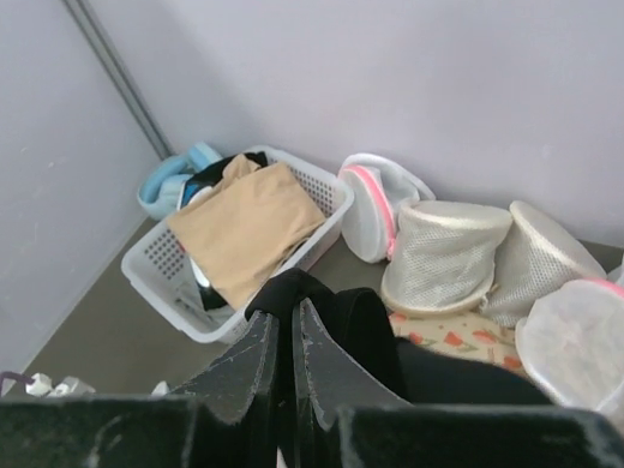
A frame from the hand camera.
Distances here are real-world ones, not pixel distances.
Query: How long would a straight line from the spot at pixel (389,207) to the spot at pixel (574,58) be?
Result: The direct distance between the spot at pixel (389,207) and the spot at pixel (574,58) works out to 29.1 cm.
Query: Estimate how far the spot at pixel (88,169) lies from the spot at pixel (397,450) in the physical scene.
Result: The spot at pixel (88,169) lies at a distance from the spot at pixel (397,450) of about 101.4 cm.
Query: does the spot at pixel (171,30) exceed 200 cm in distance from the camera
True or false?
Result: false
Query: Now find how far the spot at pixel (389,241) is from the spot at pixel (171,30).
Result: The direct distance between the spot at pixel (171,30) and the spot at pixel (389,241) works out to 50.6 cm.
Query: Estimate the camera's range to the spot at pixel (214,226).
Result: The distance between the camera and the spot at pixel (214,226) comes out to 77.8 cm.
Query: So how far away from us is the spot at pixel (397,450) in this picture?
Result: Measured from the camera, the spot at pixel (397,450) is 3.2 cm away.
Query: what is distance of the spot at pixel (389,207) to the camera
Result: Measured from the camera, the spot at pixel (389,207) is 69.9 cm away.
